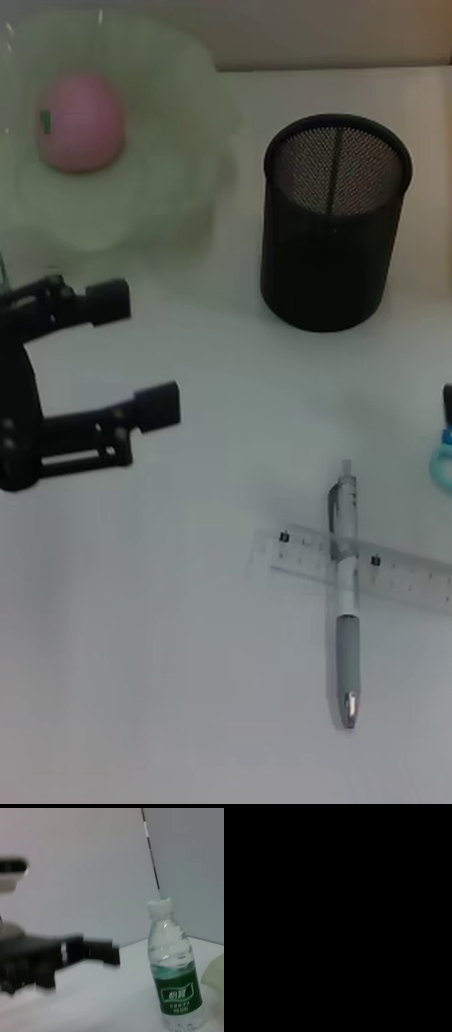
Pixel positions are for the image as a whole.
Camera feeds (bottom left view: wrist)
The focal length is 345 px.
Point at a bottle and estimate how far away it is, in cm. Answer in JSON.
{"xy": [174, 973], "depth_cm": 43.3}
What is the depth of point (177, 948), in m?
0.43
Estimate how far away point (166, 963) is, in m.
0.43
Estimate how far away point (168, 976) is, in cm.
43.4
